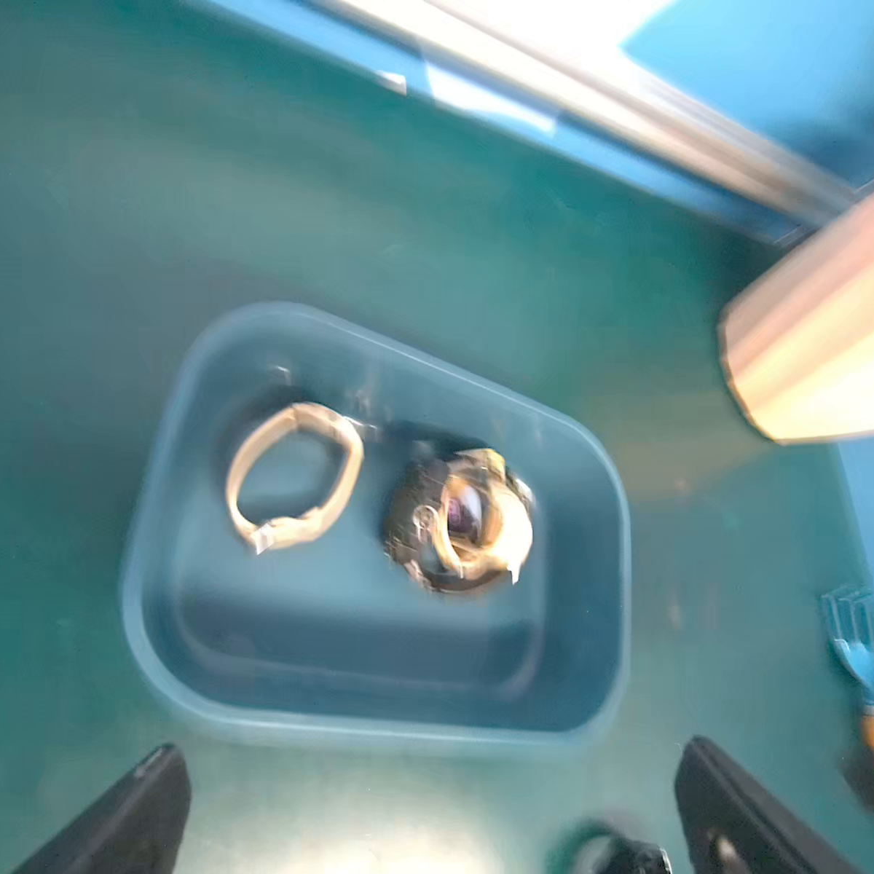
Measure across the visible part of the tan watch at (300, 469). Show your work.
Actual size: about 7.4 cm
Opposite edges: (238, 532), (350, 420)
Size in pixels = sqrt((350 - 238)^2 + (532 - 420)^2) = 158 px
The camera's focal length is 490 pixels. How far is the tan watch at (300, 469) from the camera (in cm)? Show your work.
Distance = focal length * actual size / size in pixels = 490 * 7.4 / 158 = 22.9 cm
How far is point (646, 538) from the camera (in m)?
0.39
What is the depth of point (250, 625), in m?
0.23
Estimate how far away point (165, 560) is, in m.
0.22
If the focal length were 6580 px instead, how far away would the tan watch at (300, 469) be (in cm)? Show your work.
Distance = focal length * actual size / size in pixels = 6580 * 7.4 / 158 = 308.2 cm
